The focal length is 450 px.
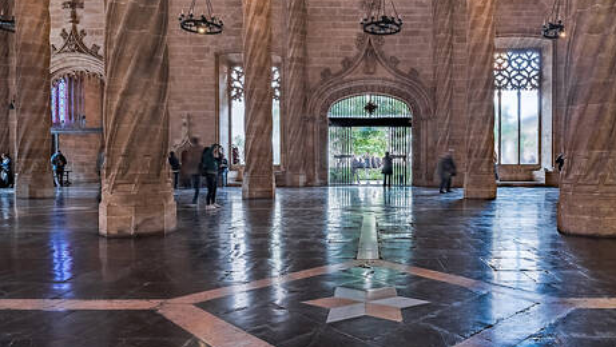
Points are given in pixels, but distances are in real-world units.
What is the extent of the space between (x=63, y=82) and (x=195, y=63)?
19.6ft

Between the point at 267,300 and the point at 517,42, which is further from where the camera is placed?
the point at 517,42

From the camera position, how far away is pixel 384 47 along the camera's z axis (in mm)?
16457

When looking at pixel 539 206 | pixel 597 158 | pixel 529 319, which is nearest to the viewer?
pixel 529 319

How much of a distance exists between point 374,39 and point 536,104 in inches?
278

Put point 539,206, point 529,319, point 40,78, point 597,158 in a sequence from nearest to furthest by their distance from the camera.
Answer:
point 529,319
point 597,158
point 539,206
point 40,78

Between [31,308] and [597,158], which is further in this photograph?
[597,158]

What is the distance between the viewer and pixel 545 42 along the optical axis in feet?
52.7

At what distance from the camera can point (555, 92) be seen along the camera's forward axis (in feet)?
52.6

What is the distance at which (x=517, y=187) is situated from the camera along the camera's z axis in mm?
15231

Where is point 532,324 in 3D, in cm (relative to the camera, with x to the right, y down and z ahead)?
(138, 94, 266)

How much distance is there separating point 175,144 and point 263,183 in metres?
7.37

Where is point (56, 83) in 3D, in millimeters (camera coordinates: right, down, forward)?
(-9697, -3628, 19615)

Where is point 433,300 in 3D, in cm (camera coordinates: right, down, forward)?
(91, 91, 320)

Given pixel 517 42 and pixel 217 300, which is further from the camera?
pixel 517 42

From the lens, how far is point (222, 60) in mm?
18063

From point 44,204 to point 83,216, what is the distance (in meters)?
3.01

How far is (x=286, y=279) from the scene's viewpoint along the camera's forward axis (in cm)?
394

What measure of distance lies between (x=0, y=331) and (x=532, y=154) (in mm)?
17600

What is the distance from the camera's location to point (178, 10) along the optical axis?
17.8 meters

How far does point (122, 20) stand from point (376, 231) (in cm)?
439

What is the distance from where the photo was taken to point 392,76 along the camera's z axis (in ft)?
53.8

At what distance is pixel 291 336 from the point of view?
2704 millimetres
